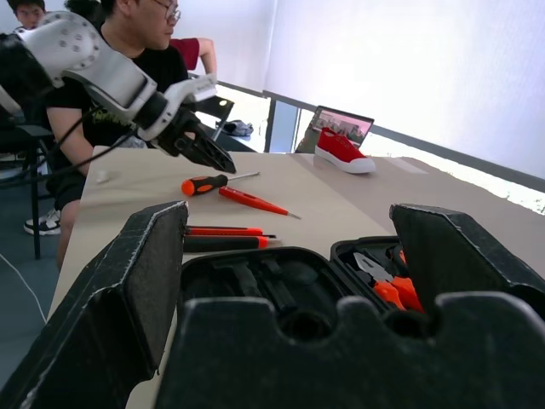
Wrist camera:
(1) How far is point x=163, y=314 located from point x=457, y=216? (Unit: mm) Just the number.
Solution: 69
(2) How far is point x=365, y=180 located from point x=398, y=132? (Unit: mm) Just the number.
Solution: 505
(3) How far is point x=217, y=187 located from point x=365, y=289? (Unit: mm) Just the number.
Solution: 296
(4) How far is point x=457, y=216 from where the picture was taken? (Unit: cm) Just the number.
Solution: 7.5
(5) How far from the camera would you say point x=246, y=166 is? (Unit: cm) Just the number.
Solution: 64.3
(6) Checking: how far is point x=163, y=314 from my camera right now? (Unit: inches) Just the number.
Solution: 2.9
